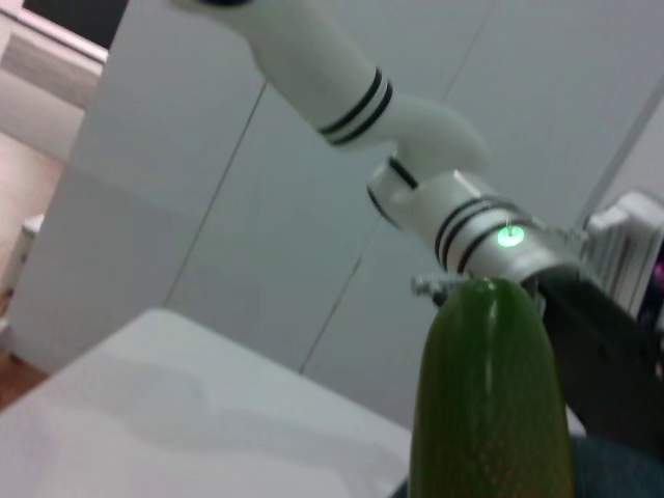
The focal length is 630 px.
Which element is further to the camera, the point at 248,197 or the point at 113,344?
the point at 248,197

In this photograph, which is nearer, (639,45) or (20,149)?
(639,45)

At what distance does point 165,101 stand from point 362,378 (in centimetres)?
72.6

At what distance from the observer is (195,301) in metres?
1.40

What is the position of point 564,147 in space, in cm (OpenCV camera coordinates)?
(42.3, -19.4, 118.4)

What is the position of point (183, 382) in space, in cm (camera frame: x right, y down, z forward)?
(-13.6, 11.4, 55.1)

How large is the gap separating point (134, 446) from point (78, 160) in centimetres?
110.6

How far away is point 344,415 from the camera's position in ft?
2.13

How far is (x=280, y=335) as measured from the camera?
136.9 cm

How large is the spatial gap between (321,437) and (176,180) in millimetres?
910

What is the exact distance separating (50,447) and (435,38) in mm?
1037

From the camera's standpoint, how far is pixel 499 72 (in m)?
1.20

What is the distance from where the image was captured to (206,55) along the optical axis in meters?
1.32

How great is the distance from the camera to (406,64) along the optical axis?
1.23 meters

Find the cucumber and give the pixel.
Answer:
[493, 398]

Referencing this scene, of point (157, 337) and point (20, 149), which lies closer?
point (157, 337)

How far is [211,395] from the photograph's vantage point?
554 millimetres

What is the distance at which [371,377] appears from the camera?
1340mm
